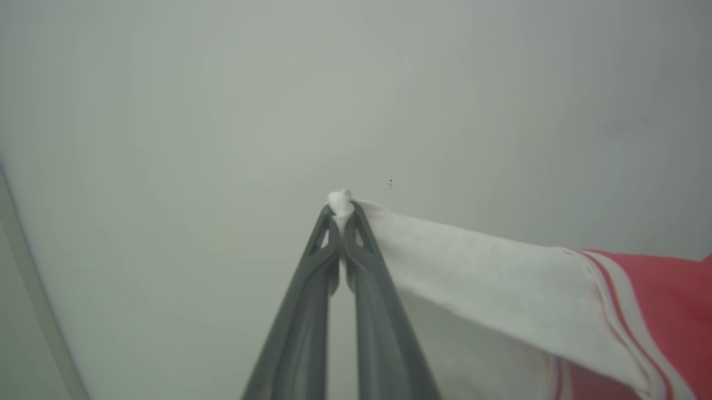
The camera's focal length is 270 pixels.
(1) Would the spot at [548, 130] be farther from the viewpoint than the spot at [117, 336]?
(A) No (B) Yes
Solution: (B)
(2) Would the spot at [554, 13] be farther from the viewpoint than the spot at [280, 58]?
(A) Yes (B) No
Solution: (A)
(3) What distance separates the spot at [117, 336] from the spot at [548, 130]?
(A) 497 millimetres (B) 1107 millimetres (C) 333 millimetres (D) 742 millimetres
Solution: (B)
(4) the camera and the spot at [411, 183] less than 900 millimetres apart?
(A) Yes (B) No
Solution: (A)
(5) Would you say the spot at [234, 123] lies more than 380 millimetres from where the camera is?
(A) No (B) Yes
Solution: (B)
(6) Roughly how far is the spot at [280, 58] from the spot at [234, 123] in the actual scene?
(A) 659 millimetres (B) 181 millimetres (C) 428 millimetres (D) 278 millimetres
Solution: (B)
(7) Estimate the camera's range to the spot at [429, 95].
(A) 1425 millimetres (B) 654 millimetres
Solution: (B)
